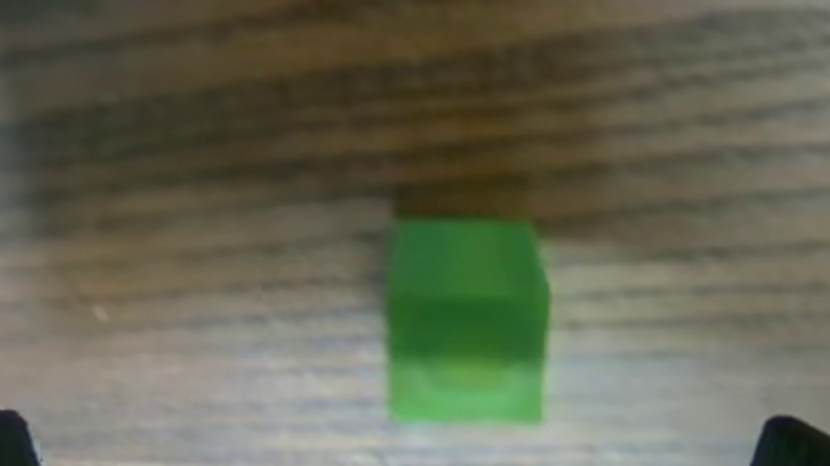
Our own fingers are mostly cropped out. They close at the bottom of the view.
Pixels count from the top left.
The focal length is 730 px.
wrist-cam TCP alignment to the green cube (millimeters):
right: 11, up: 12
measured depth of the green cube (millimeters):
120
